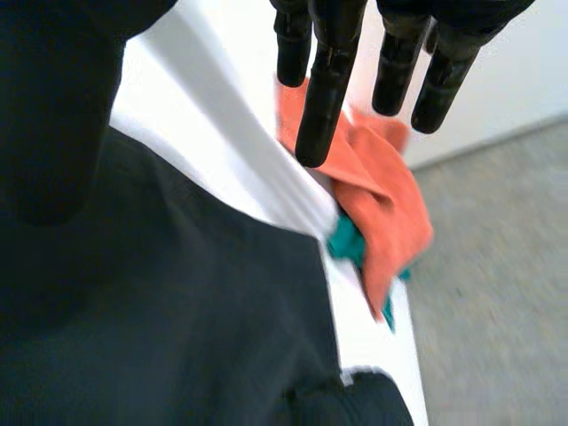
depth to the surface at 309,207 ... 41 cm.
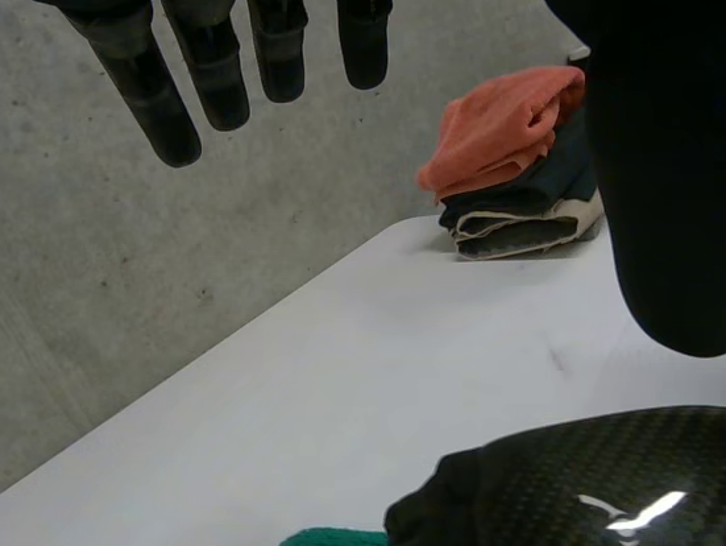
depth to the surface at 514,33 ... 139 cm.
